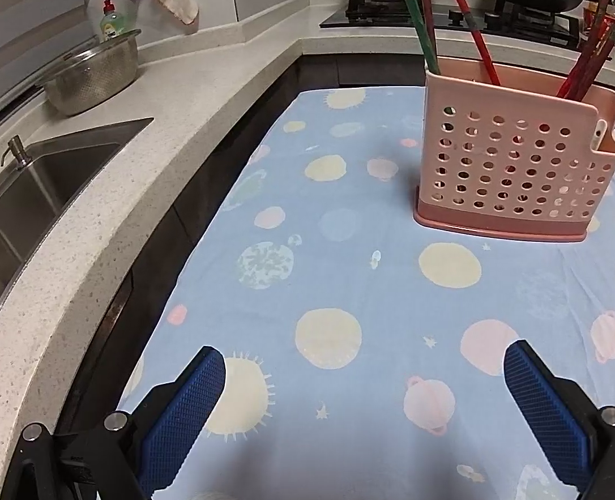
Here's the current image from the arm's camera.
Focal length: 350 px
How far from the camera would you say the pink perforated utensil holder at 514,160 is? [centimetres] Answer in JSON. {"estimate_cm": 23.2}
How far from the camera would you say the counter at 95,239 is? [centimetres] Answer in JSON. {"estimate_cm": 27.4}
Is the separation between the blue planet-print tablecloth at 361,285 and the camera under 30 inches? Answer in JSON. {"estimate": true}
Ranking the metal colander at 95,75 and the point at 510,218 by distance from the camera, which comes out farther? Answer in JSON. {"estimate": "metal colander at 95,75"}
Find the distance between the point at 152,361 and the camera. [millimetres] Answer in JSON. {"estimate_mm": 255}
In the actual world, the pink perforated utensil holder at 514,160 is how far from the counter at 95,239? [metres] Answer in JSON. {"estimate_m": 0.361}
